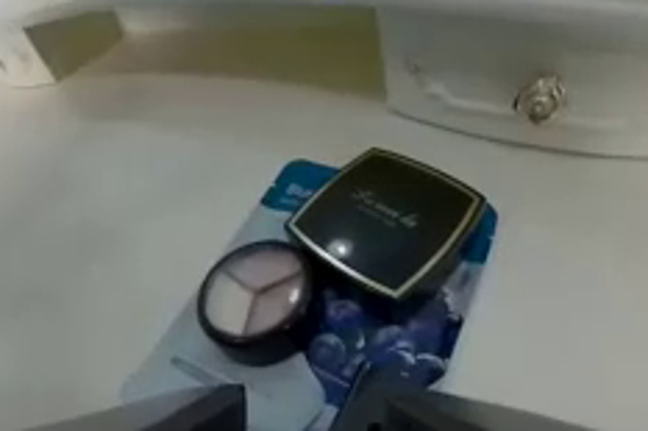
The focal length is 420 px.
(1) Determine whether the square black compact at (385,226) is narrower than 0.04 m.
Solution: no
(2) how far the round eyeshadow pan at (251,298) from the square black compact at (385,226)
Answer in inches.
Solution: 2.4 in
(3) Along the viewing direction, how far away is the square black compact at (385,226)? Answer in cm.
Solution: 17.1 cm
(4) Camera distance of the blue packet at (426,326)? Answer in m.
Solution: 0.154 m
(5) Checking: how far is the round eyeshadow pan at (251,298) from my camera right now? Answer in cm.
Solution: 16.4 cm
